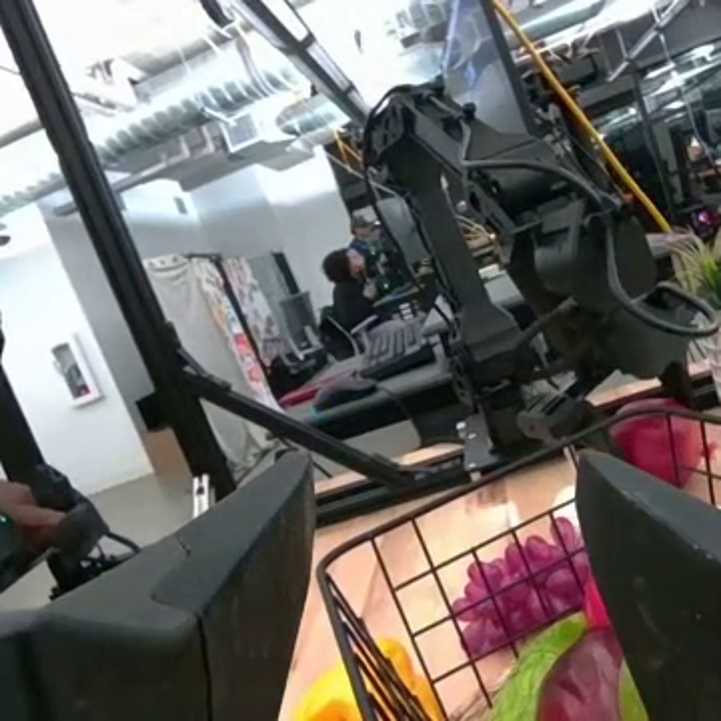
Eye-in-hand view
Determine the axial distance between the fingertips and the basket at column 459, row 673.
9.5 in
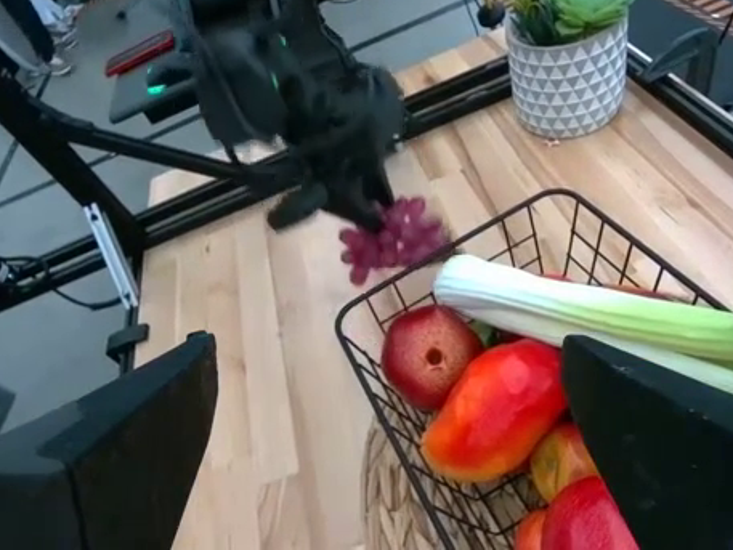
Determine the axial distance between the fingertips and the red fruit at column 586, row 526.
3.8 in
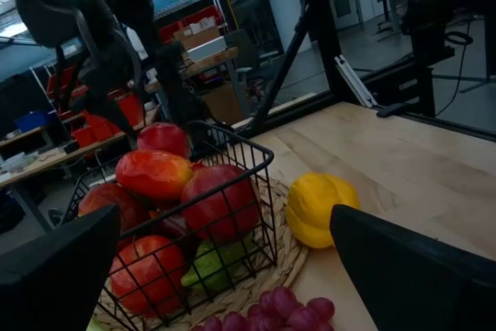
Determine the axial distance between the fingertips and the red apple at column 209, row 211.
6.2 in
